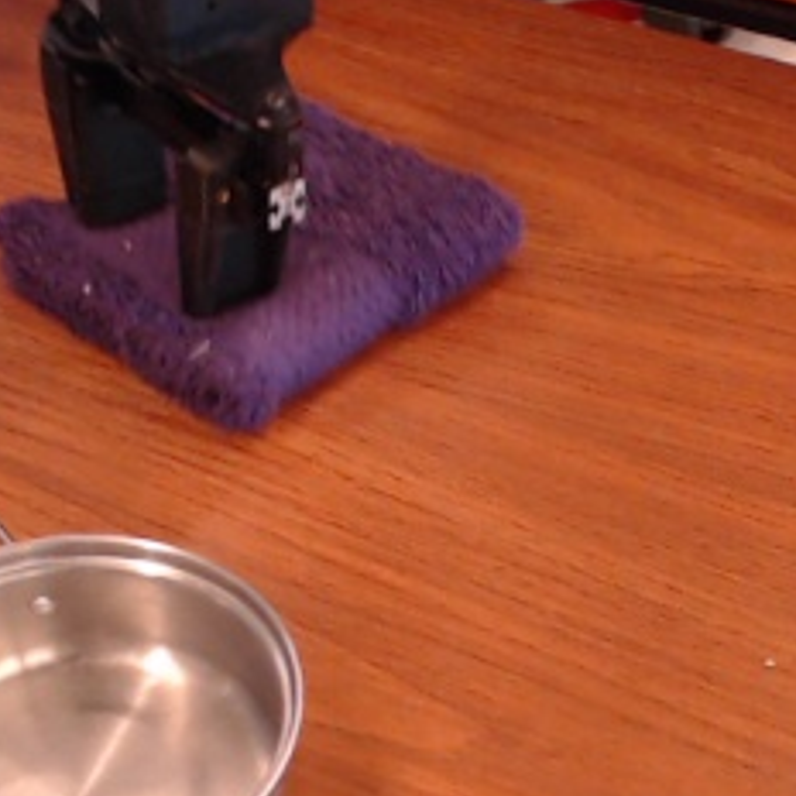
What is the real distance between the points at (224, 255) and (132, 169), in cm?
6.6
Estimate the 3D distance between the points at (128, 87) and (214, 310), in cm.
6.1
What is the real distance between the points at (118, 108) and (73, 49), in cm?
2.0
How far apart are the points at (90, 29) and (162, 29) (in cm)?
4.7
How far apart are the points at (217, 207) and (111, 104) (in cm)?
6.6
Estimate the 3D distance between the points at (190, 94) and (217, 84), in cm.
3.5
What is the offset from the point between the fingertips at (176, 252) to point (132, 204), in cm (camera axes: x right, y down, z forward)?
-1.5, -1.5, 1.5
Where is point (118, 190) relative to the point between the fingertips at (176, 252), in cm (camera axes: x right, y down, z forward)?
-1.7, -1.8, 0.9
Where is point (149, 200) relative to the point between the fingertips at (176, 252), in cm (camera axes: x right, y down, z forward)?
-1.1, -1.7, 1.8
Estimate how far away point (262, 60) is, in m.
0.49
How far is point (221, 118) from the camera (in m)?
0.49
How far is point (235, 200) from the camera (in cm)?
49.9
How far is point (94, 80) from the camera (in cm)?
53.4
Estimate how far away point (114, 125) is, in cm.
54.7
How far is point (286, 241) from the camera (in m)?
0.52
